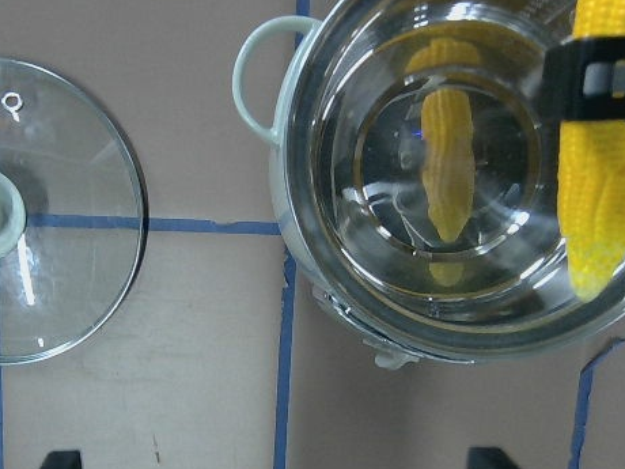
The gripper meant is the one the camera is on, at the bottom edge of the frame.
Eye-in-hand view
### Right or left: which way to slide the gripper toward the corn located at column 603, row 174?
Right

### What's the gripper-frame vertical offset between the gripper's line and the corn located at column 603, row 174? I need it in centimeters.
Up 7.2 centimetres

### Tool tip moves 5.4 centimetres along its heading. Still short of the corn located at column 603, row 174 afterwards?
Yep

